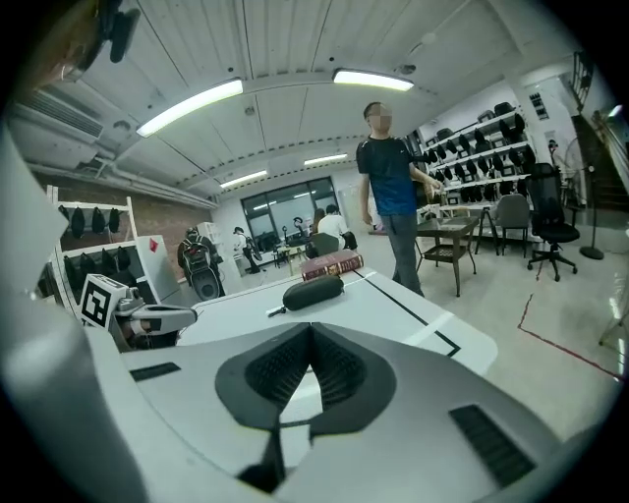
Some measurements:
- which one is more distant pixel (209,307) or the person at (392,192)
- The person at (392,192)
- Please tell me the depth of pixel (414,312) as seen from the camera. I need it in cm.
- 23.6 cm
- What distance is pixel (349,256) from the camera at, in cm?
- 54.1 cm
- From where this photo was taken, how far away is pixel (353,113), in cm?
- 229.8 cm
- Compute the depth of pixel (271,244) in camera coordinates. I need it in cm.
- 452.0 cm
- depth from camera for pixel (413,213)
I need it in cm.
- 102.7 cm
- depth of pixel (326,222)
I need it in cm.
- 233.3 cm
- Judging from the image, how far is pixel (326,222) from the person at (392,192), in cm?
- 137.9 cm
